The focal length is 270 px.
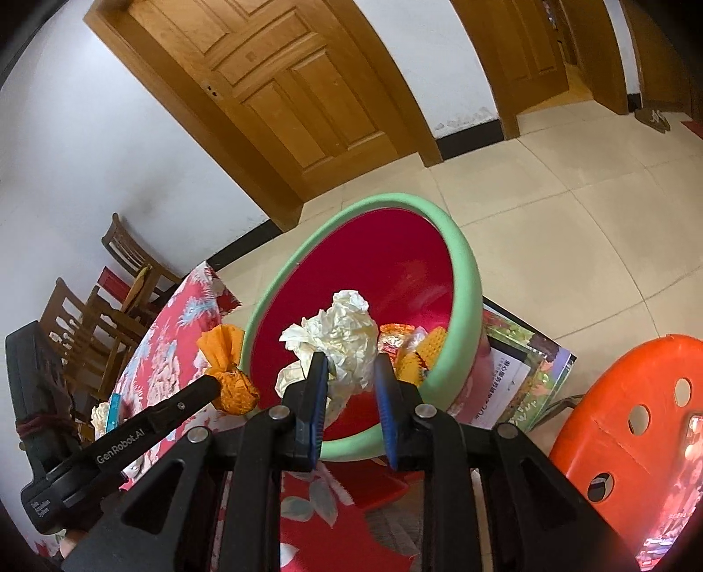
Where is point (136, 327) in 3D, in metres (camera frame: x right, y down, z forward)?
(-1.245, 0.209, 1.213)

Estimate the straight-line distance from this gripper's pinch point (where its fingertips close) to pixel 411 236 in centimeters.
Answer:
18.0

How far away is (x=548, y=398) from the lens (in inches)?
10.96

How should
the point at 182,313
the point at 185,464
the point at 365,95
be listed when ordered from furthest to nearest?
the point at 365,95 > the point at 182,313 > the point at 185,464

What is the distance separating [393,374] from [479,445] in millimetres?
46

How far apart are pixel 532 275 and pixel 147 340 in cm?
97.0

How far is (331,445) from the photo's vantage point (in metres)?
0.155

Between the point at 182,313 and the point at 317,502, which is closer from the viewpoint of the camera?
the point at 317,502

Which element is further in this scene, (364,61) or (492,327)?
(364,61)

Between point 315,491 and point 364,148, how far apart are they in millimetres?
1499

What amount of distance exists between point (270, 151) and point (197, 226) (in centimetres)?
67.2

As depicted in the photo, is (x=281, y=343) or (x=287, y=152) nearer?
(x=281, y=343)

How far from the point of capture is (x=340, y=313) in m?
0.123

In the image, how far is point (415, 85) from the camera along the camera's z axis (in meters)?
0.875

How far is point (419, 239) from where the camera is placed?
10.38 inches

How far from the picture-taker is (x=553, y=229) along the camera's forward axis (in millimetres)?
679

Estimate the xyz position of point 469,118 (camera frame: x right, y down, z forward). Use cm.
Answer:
(55.5, -79.8, 96.7)

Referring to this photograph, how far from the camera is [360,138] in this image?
1.291m

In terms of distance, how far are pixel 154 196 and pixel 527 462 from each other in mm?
1905

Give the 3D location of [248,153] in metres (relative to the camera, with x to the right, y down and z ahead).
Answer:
(-0.555, -0.756, 1.276)

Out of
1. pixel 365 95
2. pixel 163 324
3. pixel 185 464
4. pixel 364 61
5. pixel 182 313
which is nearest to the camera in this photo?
pixel 185 464

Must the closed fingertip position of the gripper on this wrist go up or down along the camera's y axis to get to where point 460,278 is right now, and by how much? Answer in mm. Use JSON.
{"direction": "up", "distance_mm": 44}

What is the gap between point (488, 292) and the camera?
2.330 feet

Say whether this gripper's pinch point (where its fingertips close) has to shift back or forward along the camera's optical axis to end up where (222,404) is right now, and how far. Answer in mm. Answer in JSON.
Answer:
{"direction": "forward", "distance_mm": 44}

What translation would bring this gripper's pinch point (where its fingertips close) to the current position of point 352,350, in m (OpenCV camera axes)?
(0.000, -0.010, -0.008)

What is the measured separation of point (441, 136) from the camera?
3.475 ft

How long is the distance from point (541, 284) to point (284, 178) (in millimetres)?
1440
